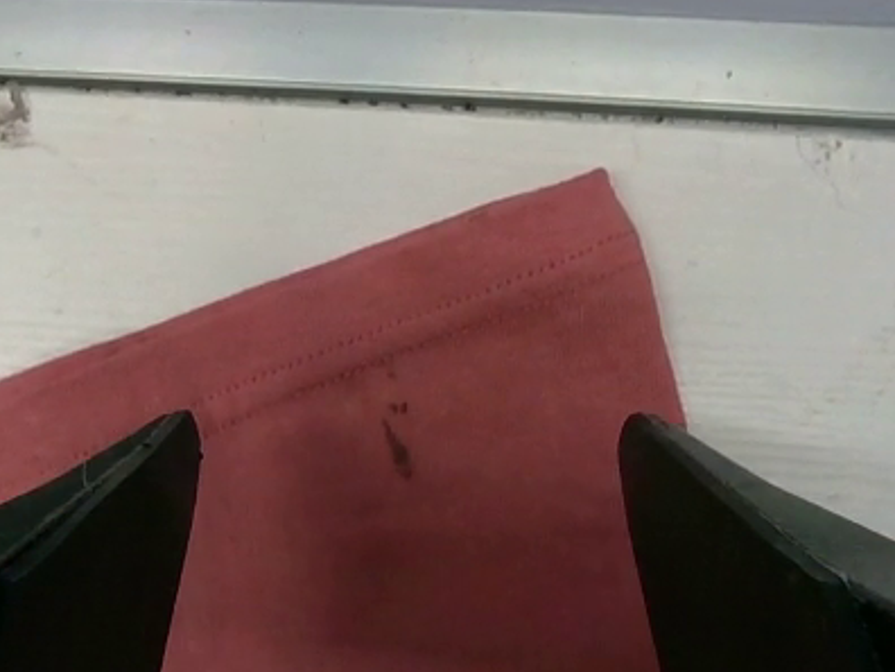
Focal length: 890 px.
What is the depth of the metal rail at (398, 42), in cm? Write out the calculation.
True span: about 1.9 cm
Opposite edges: (395, 97), (400, 7)
Span in the image = sqrt((400 - 395)^2 + (97 - 7)^2) = 90 px
Depth = focal length * true span / span in the image = 890 * 1.9 / 90 = 18.8 cm
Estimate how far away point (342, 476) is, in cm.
17.3
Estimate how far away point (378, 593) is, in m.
0.170
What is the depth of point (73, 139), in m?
0.188
